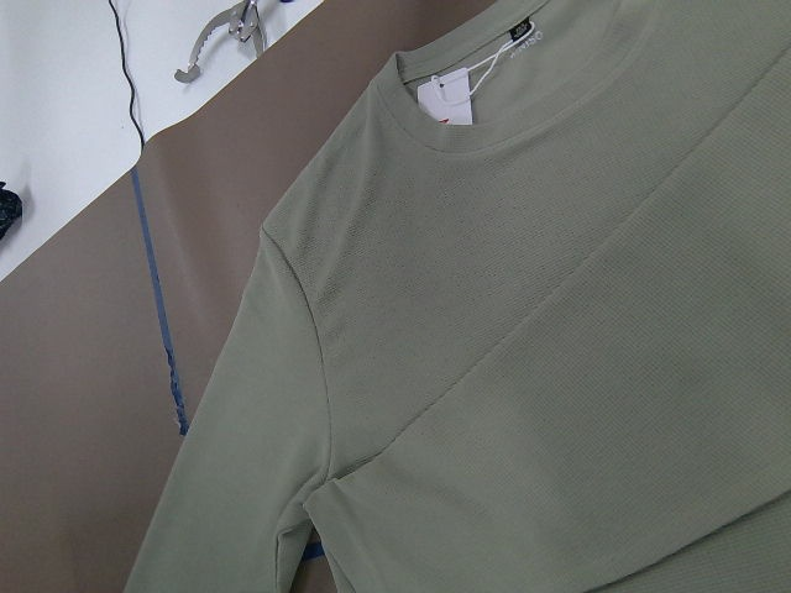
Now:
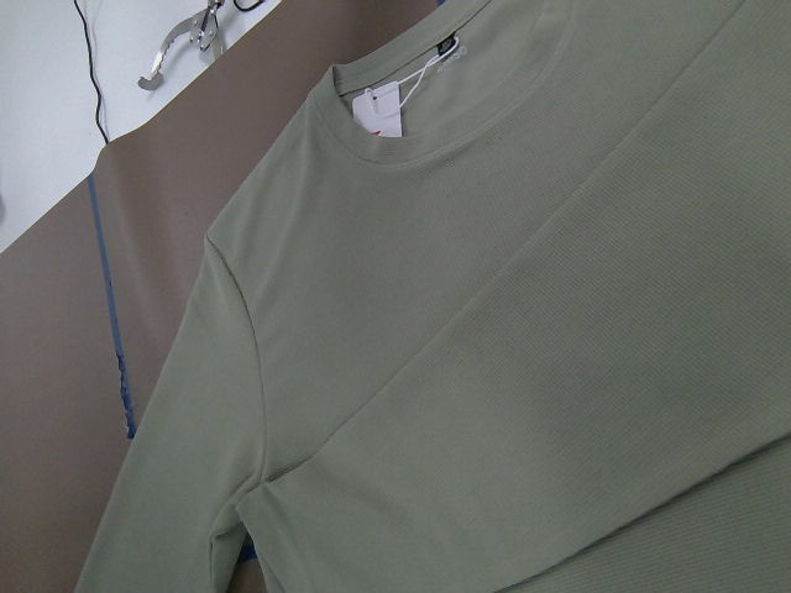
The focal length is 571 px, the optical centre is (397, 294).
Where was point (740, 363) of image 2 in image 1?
out of view
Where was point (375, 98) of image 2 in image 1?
[442, 85]
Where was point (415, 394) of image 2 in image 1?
[494, 388]
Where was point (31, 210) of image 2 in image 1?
[62, 205]
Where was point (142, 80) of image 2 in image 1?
[179, 73]
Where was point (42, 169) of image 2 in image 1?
[73, 164]
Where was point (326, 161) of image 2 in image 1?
[391, 150]
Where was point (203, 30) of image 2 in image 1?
[243, 21]
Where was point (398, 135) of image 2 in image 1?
[468, 123]
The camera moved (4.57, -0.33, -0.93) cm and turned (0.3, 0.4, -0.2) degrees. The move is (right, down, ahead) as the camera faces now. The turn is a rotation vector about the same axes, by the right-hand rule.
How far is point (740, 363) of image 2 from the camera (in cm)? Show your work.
Match in image 1: out of view, so can't triangulate
Estimated depth ≈ 27.3 cm
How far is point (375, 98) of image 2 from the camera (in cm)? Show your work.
Match in image 1: (442, 85)
Lens distortion: small
With the camera's turn undone = (442, 85) rotated by (-0.3, -0.4, 0.2) degrees = (439, 89)
Parallax in x = 439 − 375 = 64 px
Pixels from centre = 439 − 397 = 42 px
Depth = (focal length × move right − pixels from centre × move ahead) / parallax = (571 × 4.57 − 42 × (-0.93)) / 64 = (2609.47 − (-39.06)) / 64 = 2648.53 / 64 = 41.4 cm
